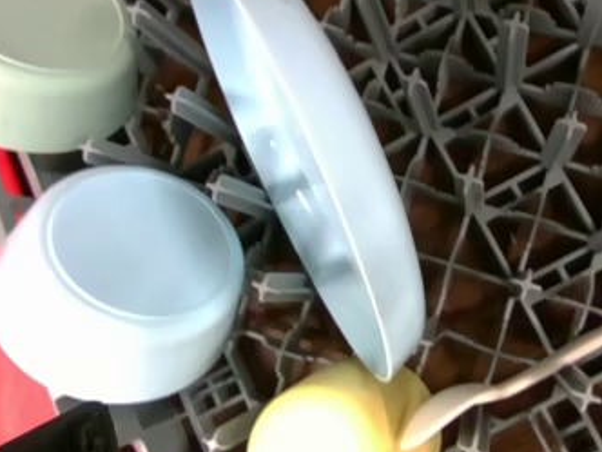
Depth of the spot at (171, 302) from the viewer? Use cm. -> 27.6 cm
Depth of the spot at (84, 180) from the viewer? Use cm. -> 29.5 cm
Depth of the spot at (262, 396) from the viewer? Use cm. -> 35.8 cm
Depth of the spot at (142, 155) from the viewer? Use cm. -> 35.6 cm
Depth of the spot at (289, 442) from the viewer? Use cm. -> 23.6 cm
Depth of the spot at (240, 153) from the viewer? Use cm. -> 37.9 cm
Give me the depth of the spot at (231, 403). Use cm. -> 35.5 cm
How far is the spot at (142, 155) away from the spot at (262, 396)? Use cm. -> 15.7 cm
